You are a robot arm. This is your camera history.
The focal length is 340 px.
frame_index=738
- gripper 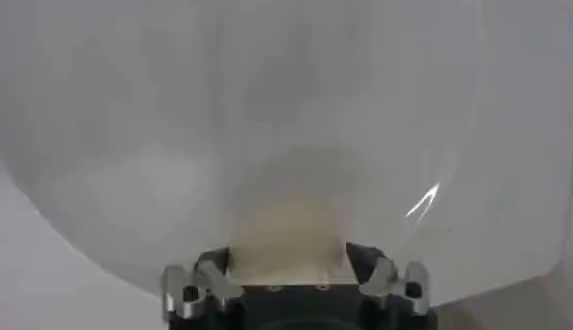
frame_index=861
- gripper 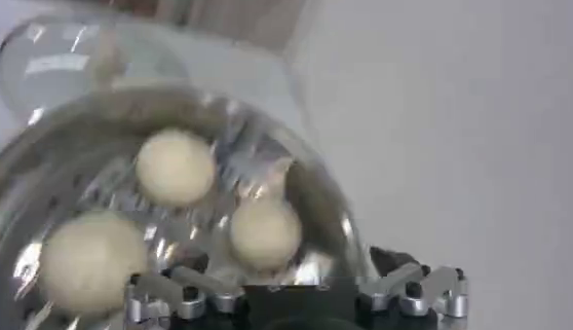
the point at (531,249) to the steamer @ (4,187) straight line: 49.3 centimeters
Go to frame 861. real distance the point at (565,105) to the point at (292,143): 28.7 centimeters
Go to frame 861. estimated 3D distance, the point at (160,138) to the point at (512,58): 40.5 centimeters
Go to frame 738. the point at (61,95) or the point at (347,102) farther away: The point at (347,102)
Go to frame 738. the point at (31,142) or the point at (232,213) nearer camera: The point at (31,142)
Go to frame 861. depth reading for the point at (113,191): 30.7 centimeters
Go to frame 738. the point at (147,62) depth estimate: 19.5 centimeters
